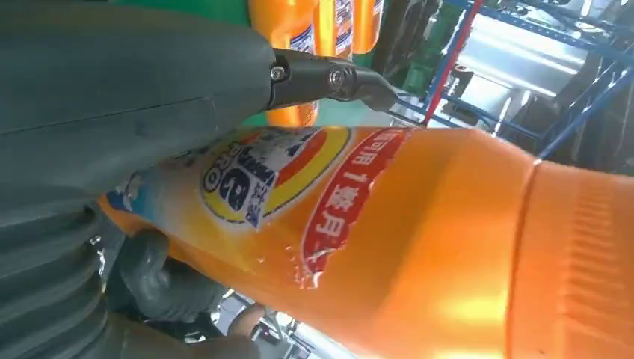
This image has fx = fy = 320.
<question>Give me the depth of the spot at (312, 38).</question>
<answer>395 mm</answer>
